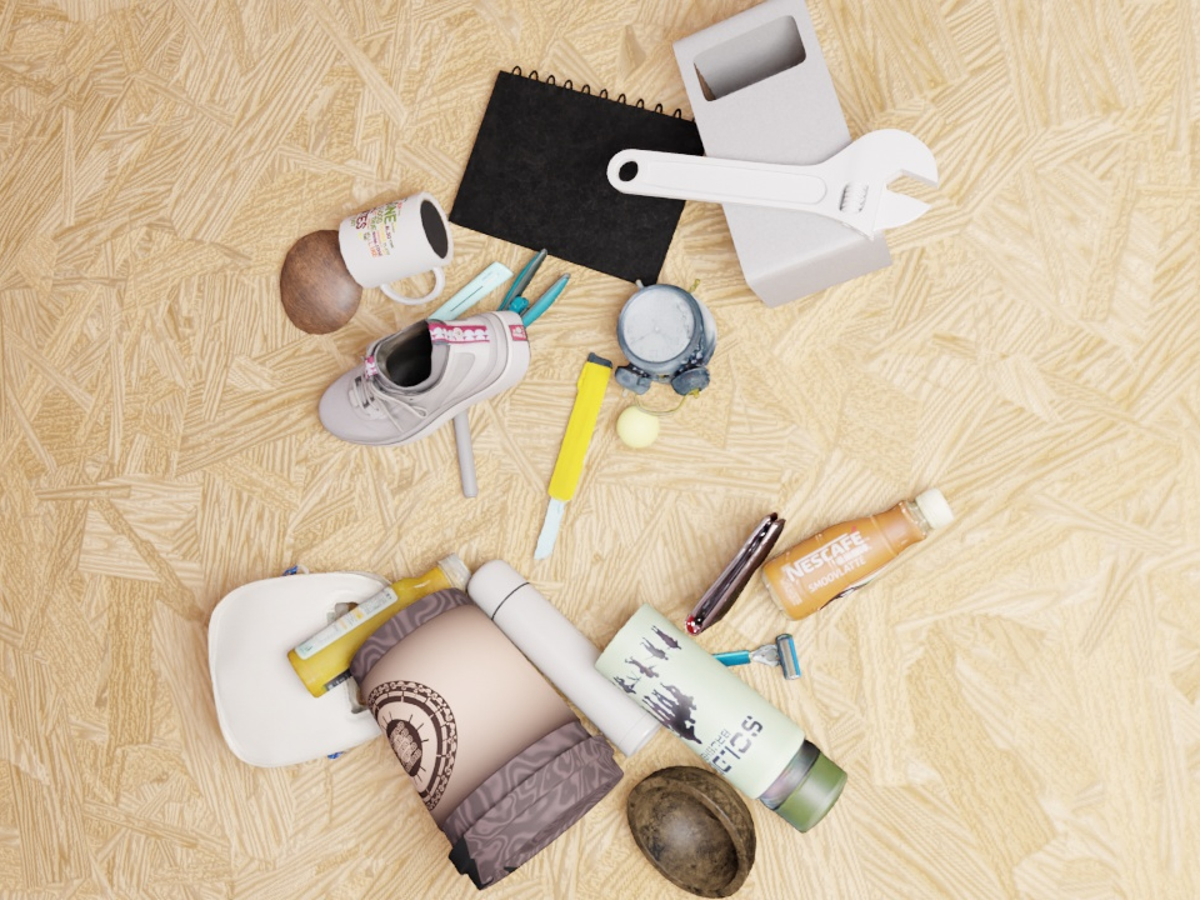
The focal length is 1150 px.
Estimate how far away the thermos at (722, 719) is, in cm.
99.9
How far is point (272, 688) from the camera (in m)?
1.107
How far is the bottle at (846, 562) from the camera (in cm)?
98.5
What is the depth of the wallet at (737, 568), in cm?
100.0
